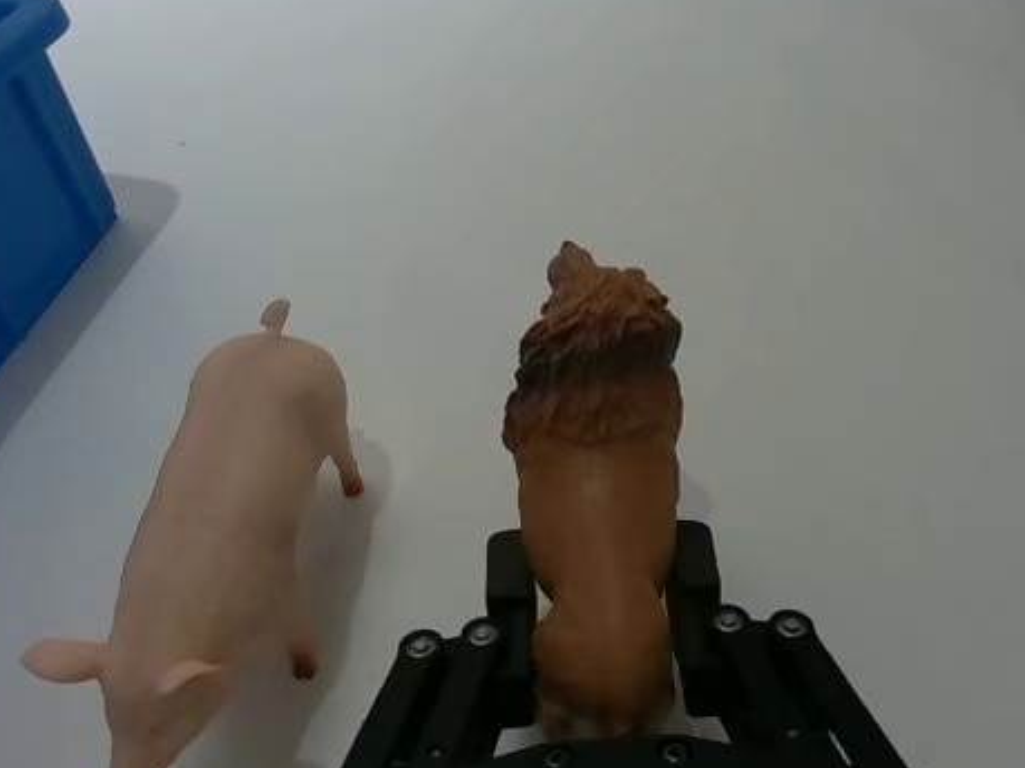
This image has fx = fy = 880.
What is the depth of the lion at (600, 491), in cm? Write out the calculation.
Real size ≈ 2.8 cm
Edges: (518, 488), (677, 494)
Size in the image = √((677 − 518)² + (494 − 488)²) = 159 px
Distance = focal length × real size ÷ size in the image = 880 × 2.8 ÷ 159 = 15.5 cm
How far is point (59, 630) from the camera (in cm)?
18.8
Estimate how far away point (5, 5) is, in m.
0.239
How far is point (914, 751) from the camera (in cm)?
16.7
